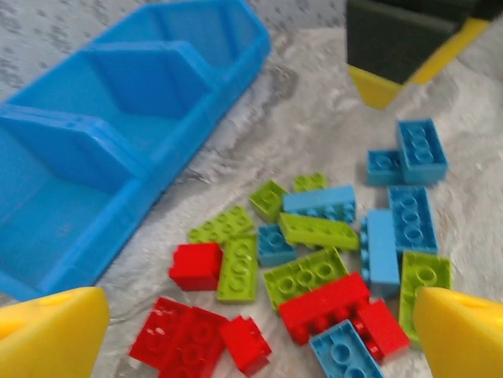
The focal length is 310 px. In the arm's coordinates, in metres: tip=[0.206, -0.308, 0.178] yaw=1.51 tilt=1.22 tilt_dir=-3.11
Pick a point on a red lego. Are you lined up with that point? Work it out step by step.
Red lego: pixel (247, 346)
Going straight down, the gripper lands: below the image
Offset right in the image ≈ -0.041 m
Offset up in the image ≈ 0.029 m
Image right, in the arm's axes = (cos(yaw), sin(yaw)) = (cos(1.51), sin(1.51)) = (0.061, 0.998)
Image up, in the arm's axes = (-sin(yaw), cos(yaw)) = (-0.998, 0.061)
Move = offset right × image right + offset up × image up = -0.041 × (0.061, 0.998) + 0.029 × (-0.998, 0.061) = (-0.031, -0.039) m
Goal = tip + move = (0.206, -0.308) + (-0.031, -0.039) = (0.175, -0.347) m
Length of the move = √((-0.031)² + (-0.039)²) = 0.050 m
Lined up (within 0.02 m)? 0.050 ≥ 0.02, so no
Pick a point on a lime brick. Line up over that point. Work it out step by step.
Lime brick: pixel (301, 276)
Going straight down, the gripper lands: below the image
Offset right in the image ≈ 0.000 m
Offset up in the image ≈ 0.081 m
Image right, in the arm's axes = (cos(yaw), sin(yaw)) = (cos(1.51), sin(1.51)) = (0.061, 0.998)
Image up, in the arm's axes = (-sin(yaw), cos(yaw)) = (-0.998, 0.061)
Move = offset right × image right + offset up × image up = 0.000 × (0.061, 0.998) + 0.081 × (-0.998, 0.061) = (-0.081, 0.005) m
Goal = tip + move = (0.206, -0.308) + (-0.081, 0.005) = (0.125, -0.303) m
Length of the move = √((-0.081)² + 0.005²) = 0.081 m
Lined up before moving (within 0.02 m)? 0.081 ≥ 0.02, so no
